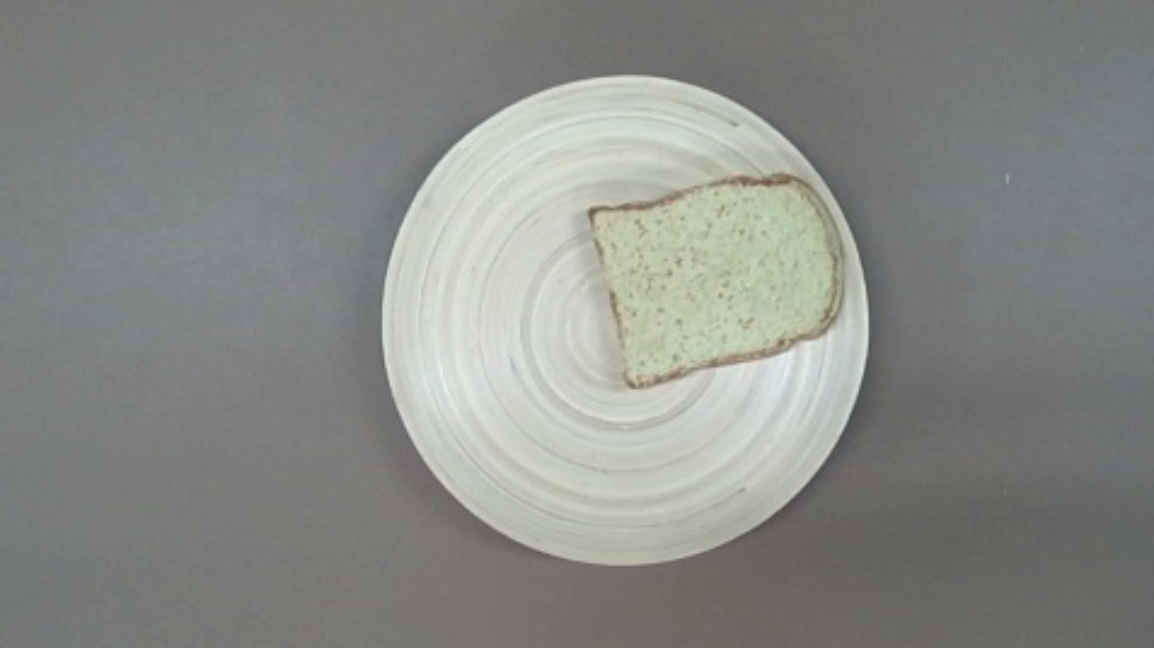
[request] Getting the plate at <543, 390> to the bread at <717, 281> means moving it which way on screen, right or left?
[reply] right
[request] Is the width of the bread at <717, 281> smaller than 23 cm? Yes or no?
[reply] yes
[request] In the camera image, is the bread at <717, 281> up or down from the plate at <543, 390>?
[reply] up
